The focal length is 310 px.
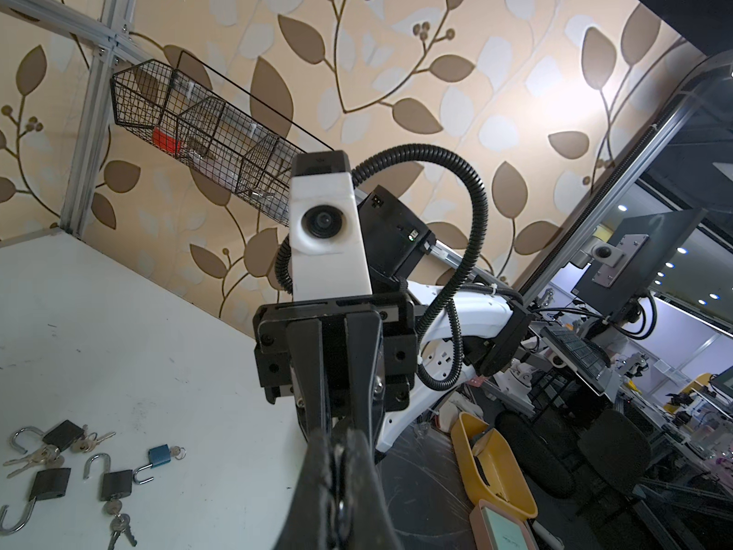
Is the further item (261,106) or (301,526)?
(261,106)

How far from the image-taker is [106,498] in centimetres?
35.7

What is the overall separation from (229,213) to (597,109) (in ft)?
2.62

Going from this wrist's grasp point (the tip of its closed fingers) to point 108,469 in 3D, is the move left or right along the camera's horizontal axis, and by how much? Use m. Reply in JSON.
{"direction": "left", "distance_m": 0.336}

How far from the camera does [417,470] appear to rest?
2.312 ft

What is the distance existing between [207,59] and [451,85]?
500 mm

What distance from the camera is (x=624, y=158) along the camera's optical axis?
650mm

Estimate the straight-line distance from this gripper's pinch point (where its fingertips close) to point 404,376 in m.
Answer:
0.11

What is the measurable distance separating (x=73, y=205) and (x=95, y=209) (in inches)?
1.72

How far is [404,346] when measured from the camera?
193 millimetres

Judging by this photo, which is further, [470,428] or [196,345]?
[470,428]

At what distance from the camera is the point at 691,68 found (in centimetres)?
61.7

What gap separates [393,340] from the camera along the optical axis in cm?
19.2

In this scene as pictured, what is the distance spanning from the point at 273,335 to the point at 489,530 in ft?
2.31

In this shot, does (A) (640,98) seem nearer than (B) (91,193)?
Yes

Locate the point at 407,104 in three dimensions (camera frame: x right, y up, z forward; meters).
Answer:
(0.080, 0.327, 0.637)

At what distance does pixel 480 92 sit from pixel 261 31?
451 mm

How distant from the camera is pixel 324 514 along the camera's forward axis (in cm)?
6.3

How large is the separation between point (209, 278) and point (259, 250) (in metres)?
0.16

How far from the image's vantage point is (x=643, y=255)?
618mm

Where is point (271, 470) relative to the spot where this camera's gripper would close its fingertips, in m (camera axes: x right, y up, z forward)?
(-0.156, -0.261, 0.418)

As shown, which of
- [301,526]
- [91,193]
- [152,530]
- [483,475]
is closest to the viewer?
[301,526]

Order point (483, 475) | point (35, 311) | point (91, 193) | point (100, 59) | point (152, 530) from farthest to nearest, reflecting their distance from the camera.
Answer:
1. point (483, 475)
2. point (91, 193)
3. point (100, 59)
4. point (35, 311)
5. point (152, 530)

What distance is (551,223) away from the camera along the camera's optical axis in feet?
2.35

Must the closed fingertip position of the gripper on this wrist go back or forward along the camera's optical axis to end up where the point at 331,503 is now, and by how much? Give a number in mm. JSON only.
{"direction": "back", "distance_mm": 26}

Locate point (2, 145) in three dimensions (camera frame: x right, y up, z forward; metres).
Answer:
(-0.651, 0.215, 0.489)

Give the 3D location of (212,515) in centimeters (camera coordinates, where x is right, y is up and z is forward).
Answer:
(-21.8, -31.7, 41.4)
